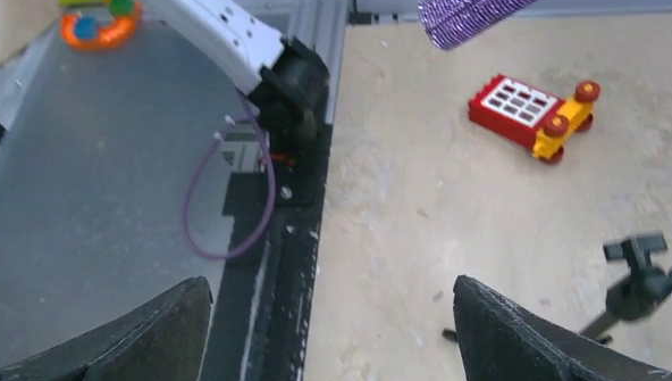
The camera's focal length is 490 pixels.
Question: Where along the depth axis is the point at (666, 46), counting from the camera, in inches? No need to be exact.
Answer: I'd estimate 27 inches.

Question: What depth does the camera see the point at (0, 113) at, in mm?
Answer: Close to 772 millimeters.

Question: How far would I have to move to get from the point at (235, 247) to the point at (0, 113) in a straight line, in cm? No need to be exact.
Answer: My estimate is 48 centimeters.

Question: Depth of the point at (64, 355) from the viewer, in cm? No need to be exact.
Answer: Somewhere near 8 centimeters.

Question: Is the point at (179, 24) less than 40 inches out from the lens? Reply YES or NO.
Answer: YES

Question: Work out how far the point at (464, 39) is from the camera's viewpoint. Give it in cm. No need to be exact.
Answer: About 30 centimeters from the camera.

